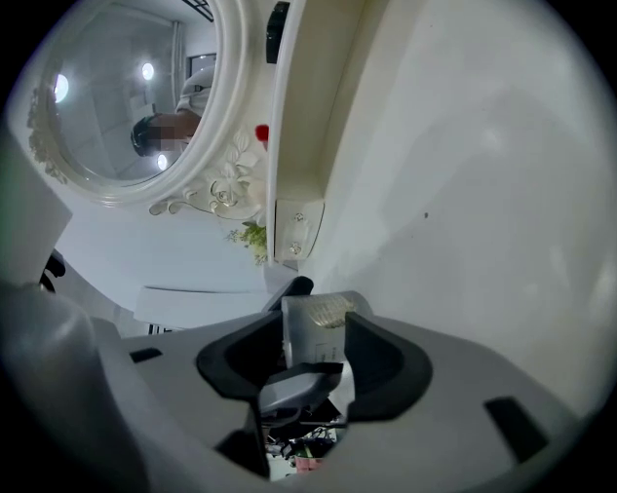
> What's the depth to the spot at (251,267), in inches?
25.6 inches
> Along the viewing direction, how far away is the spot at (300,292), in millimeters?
156 millimeters
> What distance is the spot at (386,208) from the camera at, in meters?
0.103 meters
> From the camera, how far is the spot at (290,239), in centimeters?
26.2 centimeters
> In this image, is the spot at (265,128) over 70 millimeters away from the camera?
Yep
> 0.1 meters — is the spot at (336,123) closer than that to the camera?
Nope
